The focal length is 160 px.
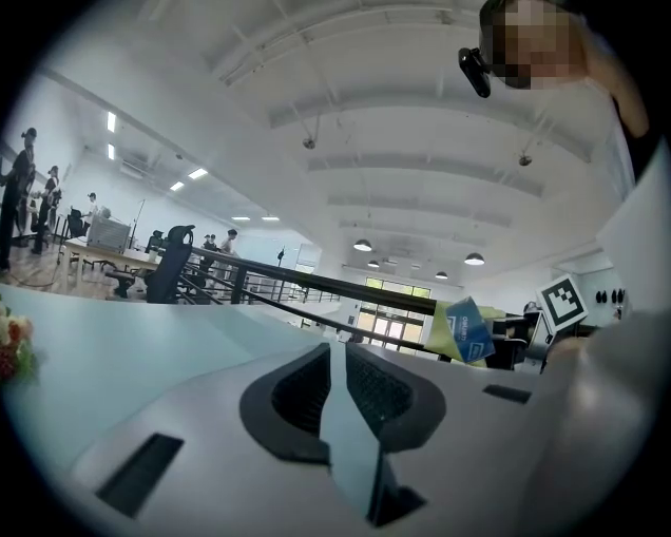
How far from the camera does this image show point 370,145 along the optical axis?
2.686m

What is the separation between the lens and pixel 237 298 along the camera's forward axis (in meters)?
1.096

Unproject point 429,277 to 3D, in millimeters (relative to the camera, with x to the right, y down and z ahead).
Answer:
(4003, 407, 6204)

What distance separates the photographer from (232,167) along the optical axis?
198.6cm

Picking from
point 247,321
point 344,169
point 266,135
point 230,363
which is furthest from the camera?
point 344,169

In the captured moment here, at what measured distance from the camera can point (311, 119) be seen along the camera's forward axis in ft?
7.043

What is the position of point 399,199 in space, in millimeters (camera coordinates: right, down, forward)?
(1736, -1866, 3977)

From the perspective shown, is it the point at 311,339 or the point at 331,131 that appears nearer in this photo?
the point at 311,339

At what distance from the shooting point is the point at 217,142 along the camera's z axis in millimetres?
1624

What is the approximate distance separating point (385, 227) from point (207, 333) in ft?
18.111

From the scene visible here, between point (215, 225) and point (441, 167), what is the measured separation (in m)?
7.730

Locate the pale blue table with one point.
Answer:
(123,338)

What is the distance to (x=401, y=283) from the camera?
20.985 ft

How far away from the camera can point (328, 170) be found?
3549mm

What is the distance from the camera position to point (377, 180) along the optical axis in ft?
11.689

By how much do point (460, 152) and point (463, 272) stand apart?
5235mm

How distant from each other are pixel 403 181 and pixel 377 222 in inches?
76.17

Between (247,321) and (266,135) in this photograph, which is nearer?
(247,321)
